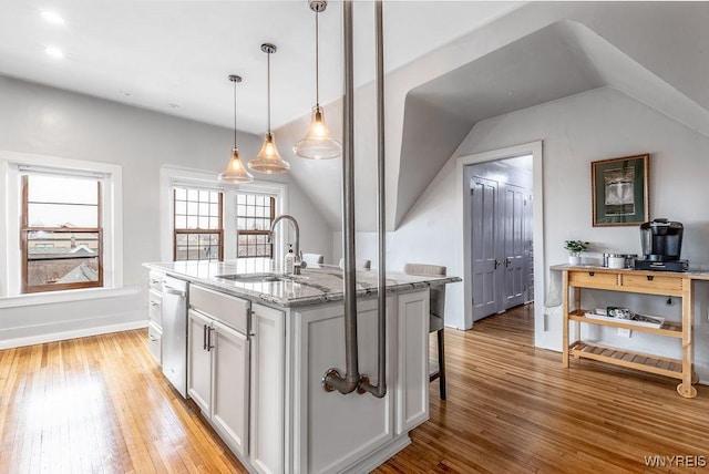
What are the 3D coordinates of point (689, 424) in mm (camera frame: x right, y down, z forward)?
(2022, 1133, 2047)

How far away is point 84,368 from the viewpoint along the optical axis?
294cm

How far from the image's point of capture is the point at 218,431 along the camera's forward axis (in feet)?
6.18

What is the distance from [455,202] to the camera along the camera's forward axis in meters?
4.20

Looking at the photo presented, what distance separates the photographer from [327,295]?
1.46 meters

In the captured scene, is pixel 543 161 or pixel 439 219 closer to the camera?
pixel 543 161

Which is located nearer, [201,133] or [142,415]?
[142,415]

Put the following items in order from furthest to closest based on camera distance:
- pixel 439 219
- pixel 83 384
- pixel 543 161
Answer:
pixel 439 219
pixel 543 161
pixel 83 384

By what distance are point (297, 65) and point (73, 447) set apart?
10.6 feet

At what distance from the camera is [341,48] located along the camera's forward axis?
113 inches

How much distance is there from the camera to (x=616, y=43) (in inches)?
83.3

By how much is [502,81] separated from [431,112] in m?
0.74

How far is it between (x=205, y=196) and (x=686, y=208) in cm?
538

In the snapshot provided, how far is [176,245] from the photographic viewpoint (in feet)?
15.4

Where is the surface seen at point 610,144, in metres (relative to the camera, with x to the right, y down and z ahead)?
(2.33, -0.84, 3.08)

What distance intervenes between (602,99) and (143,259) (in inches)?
210

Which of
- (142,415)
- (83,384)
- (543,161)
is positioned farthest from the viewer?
(543,161)

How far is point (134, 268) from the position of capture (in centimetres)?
424

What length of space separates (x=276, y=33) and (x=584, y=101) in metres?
2.87

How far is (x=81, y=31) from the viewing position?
268cm

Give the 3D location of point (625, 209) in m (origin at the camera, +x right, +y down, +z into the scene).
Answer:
(2.38, -0.24, 2.98)

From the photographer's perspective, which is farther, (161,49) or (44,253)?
(44,253)

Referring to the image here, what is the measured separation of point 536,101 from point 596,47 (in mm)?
1137
